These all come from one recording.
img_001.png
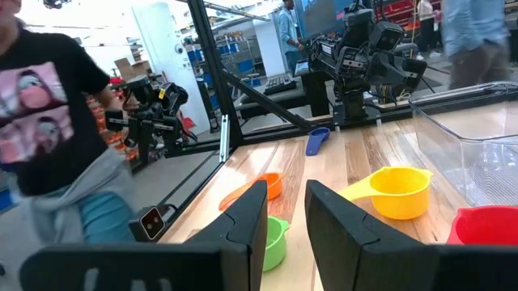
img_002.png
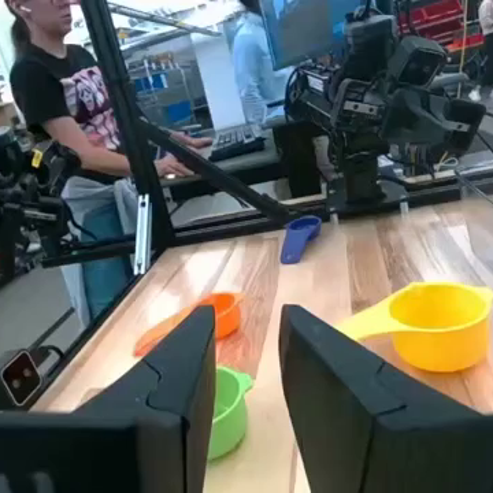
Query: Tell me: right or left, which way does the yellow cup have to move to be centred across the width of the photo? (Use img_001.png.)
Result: left
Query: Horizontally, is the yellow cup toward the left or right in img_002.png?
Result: right
